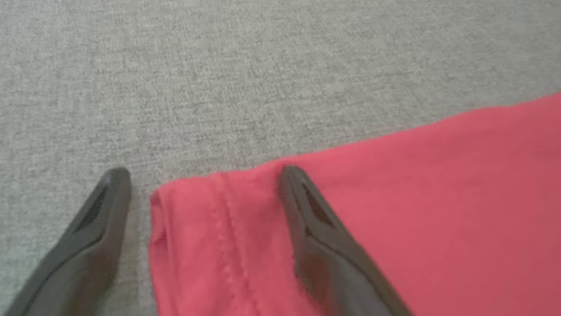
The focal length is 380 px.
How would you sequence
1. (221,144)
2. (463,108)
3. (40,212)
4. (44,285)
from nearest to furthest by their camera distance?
(44,285)
(40,212)
(221,144)
(463,108)

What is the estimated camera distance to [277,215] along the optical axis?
3.89 inches

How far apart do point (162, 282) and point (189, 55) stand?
0.078 metres

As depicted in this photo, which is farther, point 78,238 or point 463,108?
point 463,108

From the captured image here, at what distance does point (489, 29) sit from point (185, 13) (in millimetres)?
117

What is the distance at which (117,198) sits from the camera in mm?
85

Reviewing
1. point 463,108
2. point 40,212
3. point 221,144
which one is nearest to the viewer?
point 40,212

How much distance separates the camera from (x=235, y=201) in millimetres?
95

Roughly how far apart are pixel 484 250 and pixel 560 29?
0.383 feet

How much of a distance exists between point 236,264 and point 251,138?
0.124ft

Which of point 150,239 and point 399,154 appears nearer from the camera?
point 150,239

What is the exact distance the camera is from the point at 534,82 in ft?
0.475

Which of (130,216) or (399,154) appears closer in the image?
(130,216)

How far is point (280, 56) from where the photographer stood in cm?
13.4

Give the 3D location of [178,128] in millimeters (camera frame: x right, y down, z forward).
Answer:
(-30, -9, 108)

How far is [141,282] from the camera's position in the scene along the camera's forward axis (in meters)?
0.084

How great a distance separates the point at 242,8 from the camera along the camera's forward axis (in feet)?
0.491

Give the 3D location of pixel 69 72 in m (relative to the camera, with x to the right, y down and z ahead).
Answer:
(-0.068, -0.028, 0.114)

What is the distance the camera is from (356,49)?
0.142 metres

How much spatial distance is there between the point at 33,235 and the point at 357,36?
126 mm

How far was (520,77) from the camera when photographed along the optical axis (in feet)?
0.477

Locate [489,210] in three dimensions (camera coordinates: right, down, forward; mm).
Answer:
(53, 14, 111)
